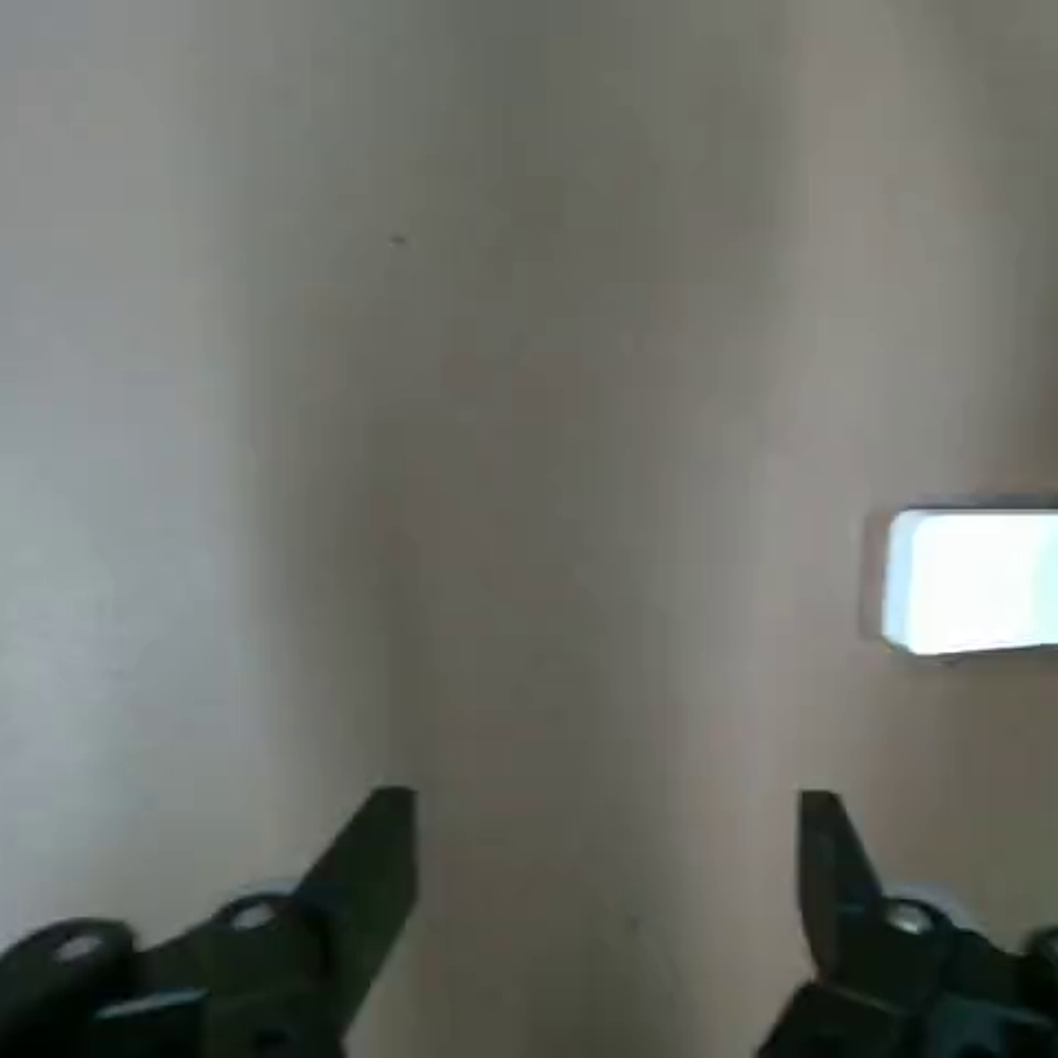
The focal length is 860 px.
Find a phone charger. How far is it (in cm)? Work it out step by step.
Position in the image: (977, 583)
Edge pixels: (1009, 512), (1009, 646)
Apparent size = 646 − 512 = 134 px
Physical size ≈ 8.7 cm
Distance = focal length × physical size ÷ apparent size = 860 × 8.7 ÷ 134 = 55.8 cm
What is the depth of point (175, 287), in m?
0.37
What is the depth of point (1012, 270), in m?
0.54
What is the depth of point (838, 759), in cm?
54.7
